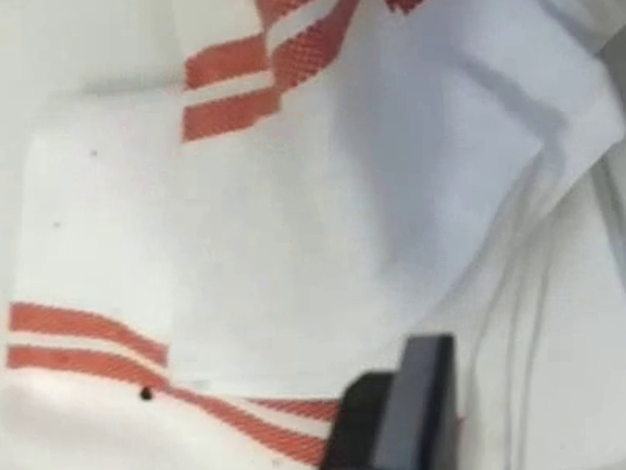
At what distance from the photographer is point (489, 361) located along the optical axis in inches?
14.09

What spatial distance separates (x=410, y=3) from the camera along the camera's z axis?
1.039 ft

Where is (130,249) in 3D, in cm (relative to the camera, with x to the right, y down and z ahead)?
(-5.0, 0.4, 34.7)

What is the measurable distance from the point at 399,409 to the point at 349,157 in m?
0.147

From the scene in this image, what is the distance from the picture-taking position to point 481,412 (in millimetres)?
362

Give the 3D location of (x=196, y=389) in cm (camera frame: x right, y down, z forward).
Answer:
(-3.2, 4.5, 34.8)

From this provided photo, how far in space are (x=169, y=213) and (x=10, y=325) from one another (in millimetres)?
61

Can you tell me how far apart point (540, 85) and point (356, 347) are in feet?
0.292

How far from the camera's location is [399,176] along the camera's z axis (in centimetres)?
28.8

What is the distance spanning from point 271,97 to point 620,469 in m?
0.178

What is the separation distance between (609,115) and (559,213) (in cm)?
4.1

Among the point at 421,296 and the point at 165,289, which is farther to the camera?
the point at 165,289

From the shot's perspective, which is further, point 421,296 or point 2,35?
point 2,35

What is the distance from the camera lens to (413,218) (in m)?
0.289

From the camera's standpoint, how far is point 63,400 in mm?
372

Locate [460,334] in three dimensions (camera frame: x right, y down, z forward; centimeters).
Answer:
(4.3, 2.9, 33.4)

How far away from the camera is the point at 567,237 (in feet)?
1.146

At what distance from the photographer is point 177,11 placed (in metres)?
0.344

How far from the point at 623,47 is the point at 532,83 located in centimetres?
4.6

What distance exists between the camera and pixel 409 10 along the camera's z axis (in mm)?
317
